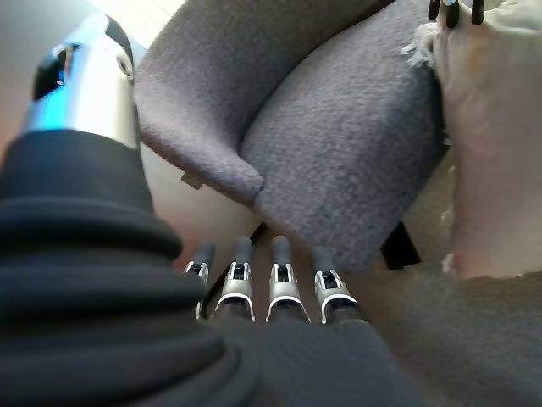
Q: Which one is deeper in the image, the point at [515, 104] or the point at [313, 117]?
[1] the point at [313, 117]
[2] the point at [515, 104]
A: 1
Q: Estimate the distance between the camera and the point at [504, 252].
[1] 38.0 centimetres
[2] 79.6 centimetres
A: 1
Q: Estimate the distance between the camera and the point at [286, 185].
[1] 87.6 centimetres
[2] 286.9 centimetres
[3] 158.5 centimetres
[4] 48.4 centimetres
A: 4
